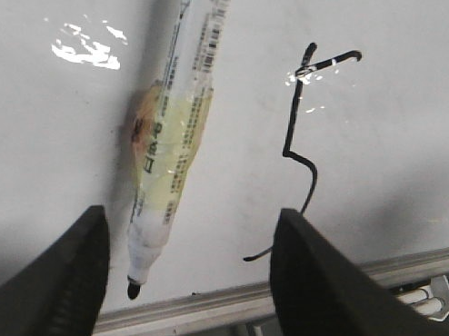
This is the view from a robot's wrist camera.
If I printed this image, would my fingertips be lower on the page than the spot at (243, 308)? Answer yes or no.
No
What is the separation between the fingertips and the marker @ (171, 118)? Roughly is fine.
5 centimeters
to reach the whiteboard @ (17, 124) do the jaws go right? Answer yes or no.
No
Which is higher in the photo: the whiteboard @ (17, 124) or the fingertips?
The whiteboard @ (17, 124)
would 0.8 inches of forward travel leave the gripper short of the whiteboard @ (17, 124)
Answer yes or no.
Yes
